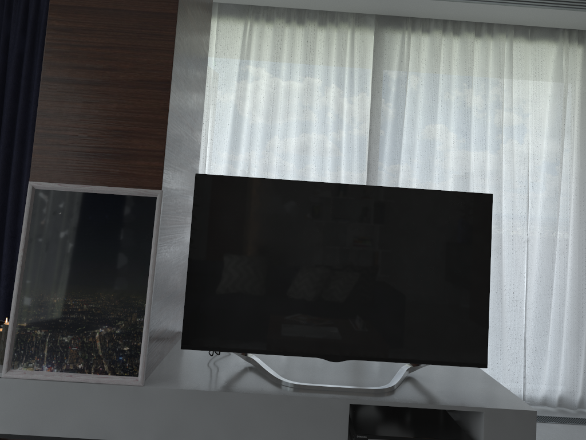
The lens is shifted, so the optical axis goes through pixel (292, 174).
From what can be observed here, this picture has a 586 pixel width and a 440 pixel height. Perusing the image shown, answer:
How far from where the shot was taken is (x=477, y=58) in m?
3.55

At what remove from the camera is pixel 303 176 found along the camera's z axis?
3395mm

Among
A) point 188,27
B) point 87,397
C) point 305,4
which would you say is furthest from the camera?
point 305,4

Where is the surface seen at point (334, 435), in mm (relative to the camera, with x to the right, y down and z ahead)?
(147, 926, 1797)

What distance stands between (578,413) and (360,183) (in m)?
2.05

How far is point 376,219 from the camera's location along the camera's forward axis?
81.5 inches

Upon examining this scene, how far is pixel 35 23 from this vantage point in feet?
11.2

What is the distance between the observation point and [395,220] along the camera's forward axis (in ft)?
6.81

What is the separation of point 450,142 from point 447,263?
1616 mm

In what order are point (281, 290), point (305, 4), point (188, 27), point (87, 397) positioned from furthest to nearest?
1. point (305, 4)
2. point (188, 27)
3. point (281, 290)
4. point (87, 397)

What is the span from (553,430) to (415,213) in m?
1.91

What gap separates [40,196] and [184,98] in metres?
0.71

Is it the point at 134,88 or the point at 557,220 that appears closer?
the point at 134,88

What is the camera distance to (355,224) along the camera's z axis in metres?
2.07

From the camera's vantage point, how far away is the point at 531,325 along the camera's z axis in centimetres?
338

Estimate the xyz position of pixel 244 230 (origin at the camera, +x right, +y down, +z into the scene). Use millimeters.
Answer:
(-197, 226, 2054)

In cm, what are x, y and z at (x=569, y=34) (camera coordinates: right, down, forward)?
(196, -99, 358)

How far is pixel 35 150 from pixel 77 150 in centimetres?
16

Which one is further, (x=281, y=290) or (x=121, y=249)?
(x=281, y=290)

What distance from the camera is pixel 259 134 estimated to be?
3.50 m

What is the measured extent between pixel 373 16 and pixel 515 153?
1.37 m

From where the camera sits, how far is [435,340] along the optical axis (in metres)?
2.04

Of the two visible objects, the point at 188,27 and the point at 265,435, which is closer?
the point at 265,435
